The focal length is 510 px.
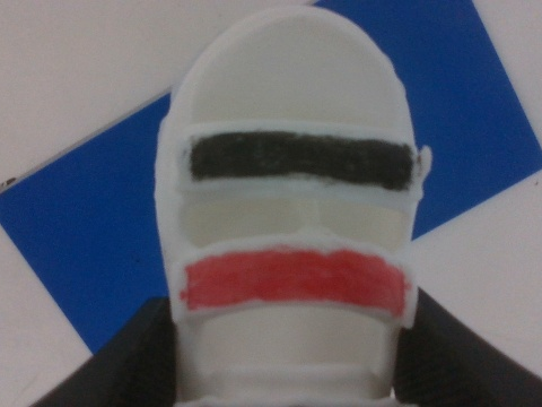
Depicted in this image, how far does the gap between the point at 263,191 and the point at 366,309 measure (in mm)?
29

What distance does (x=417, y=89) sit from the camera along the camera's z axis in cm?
20.1

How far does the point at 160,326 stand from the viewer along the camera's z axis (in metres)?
0.104

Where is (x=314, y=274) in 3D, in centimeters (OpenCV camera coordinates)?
(0.8, 1.2, 9.0)

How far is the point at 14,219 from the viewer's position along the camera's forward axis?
0.200 meters

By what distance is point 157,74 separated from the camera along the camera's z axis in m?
0.195

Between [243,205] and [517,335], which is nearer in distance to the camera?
[243,205]

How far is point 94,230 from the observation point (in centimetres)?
20.2

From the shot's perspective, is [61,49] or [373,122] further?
[61,49]

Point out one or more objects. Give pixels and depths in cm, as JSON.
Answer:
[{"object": "shoe", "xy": [288, 124], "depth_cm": 9.2}, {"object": "mat", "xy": [79, 244], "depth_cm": 20.3}]

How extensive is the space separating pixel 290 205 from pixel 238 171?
0.011m

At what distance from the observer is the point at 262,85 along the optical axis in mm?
96

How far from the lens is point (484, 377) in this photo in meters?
0.080

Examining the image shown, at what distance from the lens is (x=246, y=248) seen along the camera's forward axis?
9.0 centimetres

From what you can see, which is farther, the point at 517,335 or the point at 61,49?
the point at 517,335

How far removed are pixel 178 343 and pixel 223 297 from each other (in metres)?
0.018

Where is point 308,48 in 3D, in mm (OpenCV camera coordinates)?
(7, -30, 100)

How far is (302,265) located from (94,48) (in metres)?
0.142
